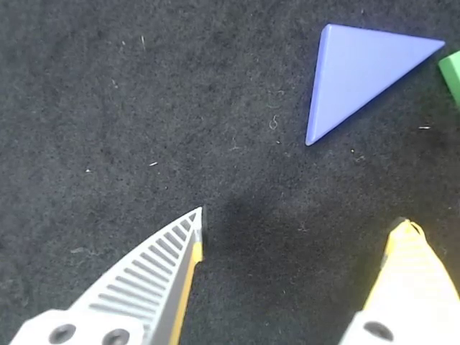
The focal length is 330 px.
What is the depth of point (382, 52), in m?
0.129
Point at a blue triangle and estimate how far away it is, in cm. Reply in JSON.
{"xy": [361, 61], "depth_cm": 12.9}
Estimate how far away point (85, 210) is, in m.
0.139
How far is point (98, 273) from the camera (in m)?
0.140
